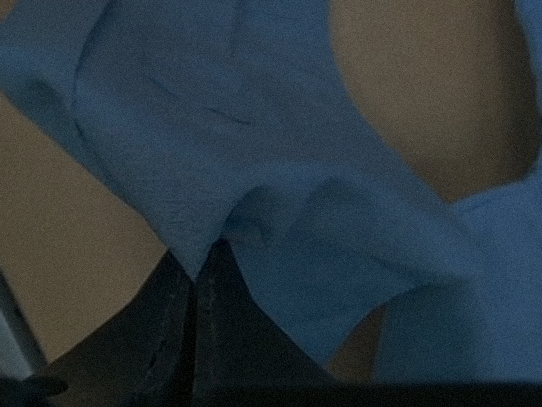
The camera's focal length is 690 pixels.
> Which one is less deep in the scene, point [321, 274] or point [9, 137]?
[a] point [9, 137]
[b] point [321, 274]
[b]
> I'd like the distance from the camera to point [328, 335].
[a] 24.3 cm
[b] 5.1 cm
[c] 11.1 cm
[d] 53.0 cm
[a]
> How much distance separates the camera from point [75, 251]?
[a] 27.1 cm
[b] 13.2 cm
[a]
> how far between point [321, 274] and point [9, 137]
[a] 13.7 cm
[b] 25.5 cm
[a]
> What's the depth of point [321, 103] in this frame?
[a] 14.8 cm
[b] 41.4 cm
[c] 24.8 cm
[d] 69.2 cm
[c]
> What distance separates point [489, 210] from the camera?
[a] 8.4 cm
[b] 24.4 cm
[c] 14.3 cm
[b]
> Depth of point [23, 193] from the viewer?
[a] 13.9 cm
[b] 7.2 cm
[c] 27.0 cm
[c]
